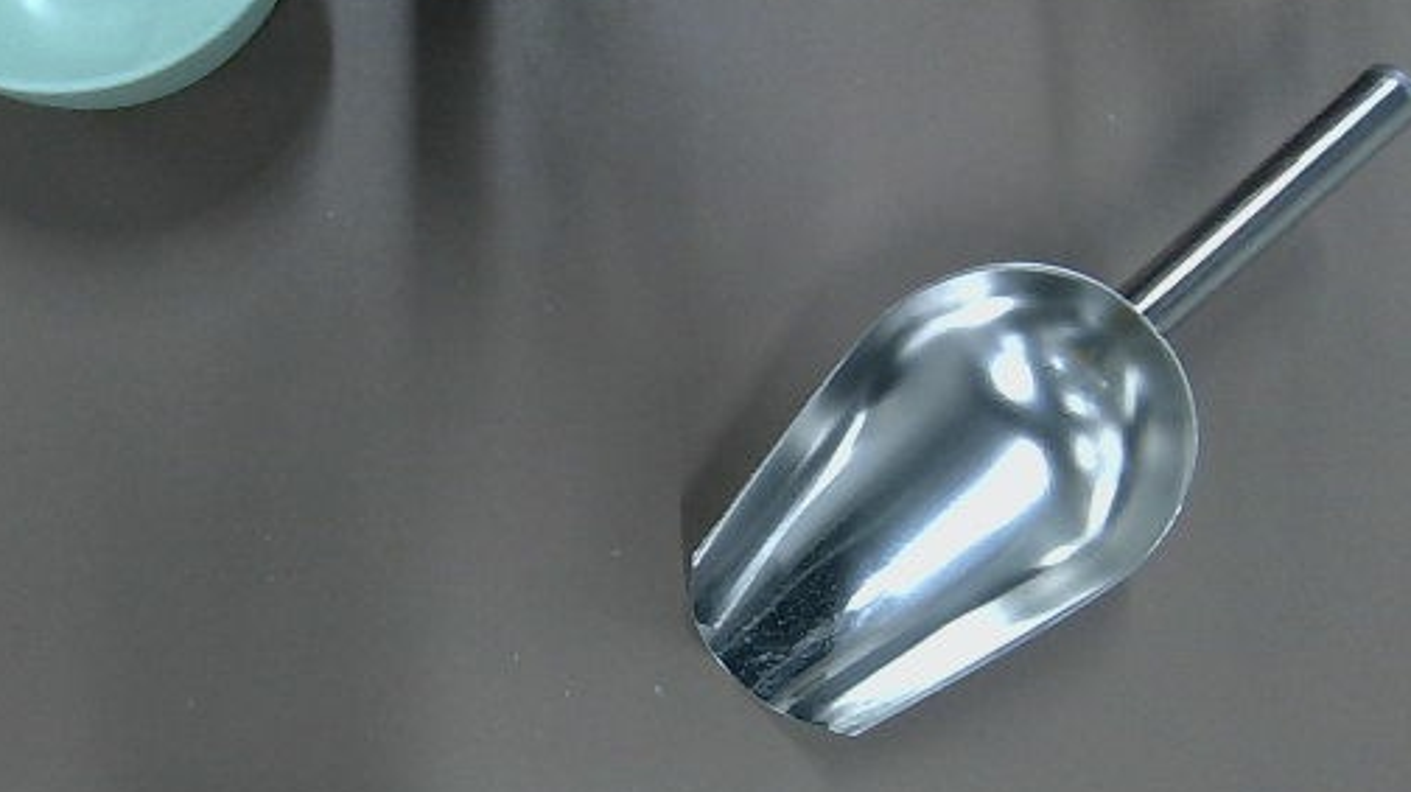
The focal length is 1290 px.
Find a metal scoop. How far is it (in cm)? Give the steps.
Pixel: (989, 463)
Edges: (1002, 266), (1163, 531)
Size in pixels = sqrt((1163 - 1002)^2 + (531 - 266)^2) = 310 px
True size: about 8.5 cm
Depth = focal length * true size / size in pixels = 1290 * 8.5 / 310 = 35.4 cm
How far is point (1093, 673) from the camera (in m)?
0.390
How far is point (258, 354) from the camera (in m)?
0.396
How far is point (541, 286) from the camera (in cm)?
39.7
